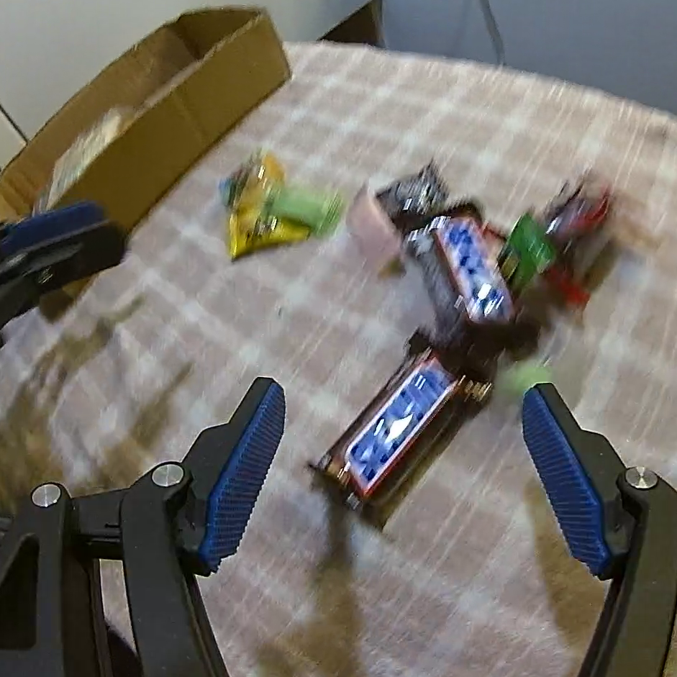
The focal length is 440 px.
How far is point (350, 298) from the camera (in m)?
0.206
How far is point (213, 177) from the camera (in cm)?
27.6
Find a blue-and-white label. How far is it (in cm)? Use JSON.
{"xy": [422, 393], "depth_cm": 15.7}
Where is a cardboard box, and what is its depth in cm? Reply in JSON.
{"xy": [198, 75], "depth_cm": 25.4}
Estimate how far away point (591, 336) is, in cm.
17.3
